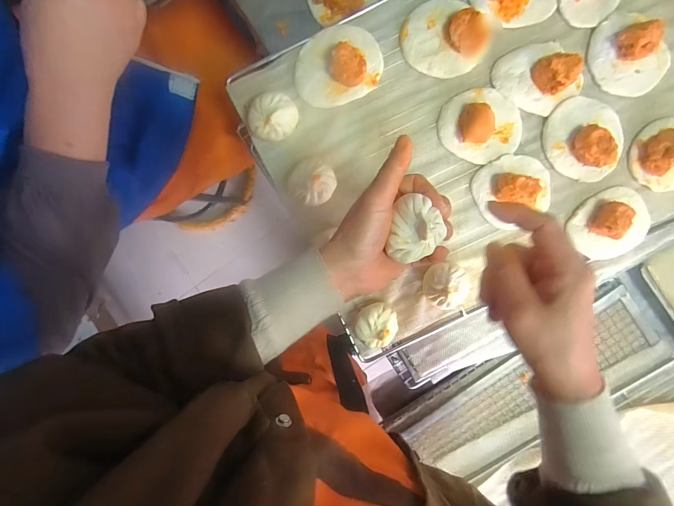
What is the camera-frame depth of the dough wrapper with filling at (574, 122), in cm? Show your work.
Edge pixels: (582, 96), (582, 182)
True size parallel to the image plane ≈ 9.9 cm
Size in the image = 182 - 96 = 86 px
Focal length ≈ 360 px
Distance = focal length × true size / size in the image = 360 × 9.9 / 86 = 41.4 cm
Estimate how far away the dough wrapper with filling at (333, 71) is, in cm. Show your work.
Edge pixels: (294, 66), (383, 66)
True size parallel to the image plane ≈ 10.1 cm
Size in the image = 383 - 294 = 89 px
Distance = focal length × true size / size in the image = 360 × 10.1 / 89 = 40.9 cm
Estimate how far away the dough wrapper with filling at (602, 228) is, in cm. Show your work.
Edge pixels: (573, 244), (645, 203)
True size parallel to the image plane ≈ 9.9 cm
Size in the image = √((645 - 573)² + (244 - 203)²) = 83 px
Distance = focal length × true size / size in the image = 360 × 9.9 / 83 = 42.9 cm
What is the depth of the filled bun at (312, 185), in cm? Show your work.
Edge pixels: (287, 182), (337, 182)
True size parallel to the image plane ≈ 5.9 cm
Size in the image = 337 - 287 = 50 px
Distance = focal length × true size / size in the image = 360 × 5.9 / 50 = 42.5 cm
